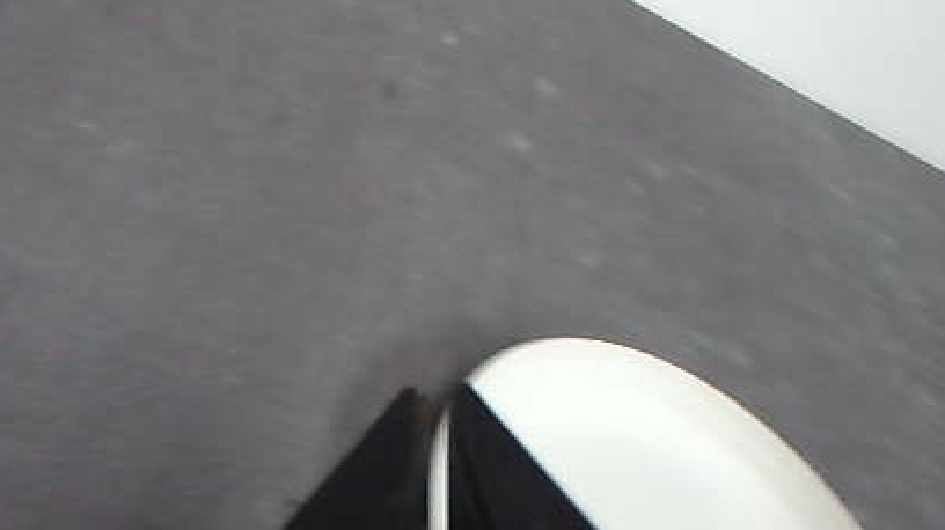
### Side offset from my fingertips to the white plate seen at <686, 482>? Report lengths in mm. Just the number. Use signs: + is right.
96

### gripper pushed 200 millimeters where it points... still short of the white plate seen at <686, 482>? Reply YES or NO.
YES

